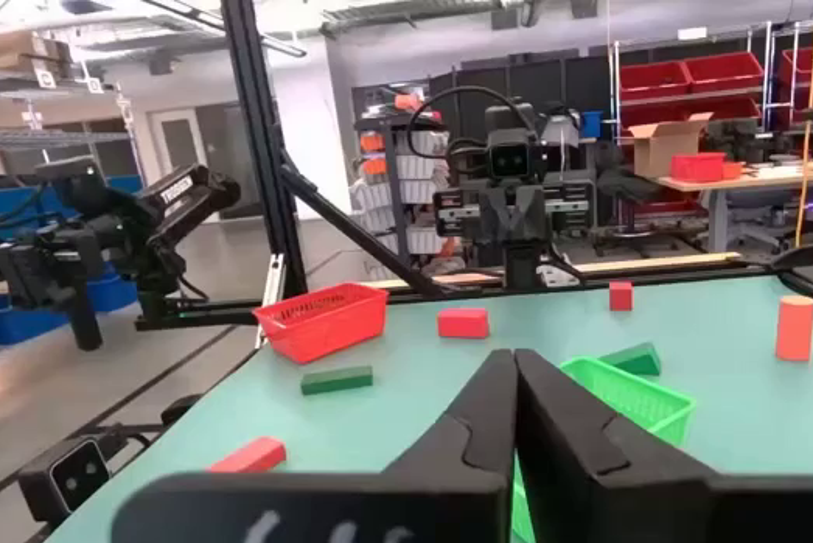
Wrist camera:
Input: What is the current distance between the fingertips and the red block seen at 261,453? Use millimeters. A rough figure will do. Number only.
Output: 372
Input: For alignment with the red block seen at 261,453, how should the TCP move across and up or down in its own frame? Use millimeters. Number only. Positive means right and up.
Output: -177, -222
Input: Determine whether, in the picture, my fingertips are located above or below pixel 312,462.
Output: above
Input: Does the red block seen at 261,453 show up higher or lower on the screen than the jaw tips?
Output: lower
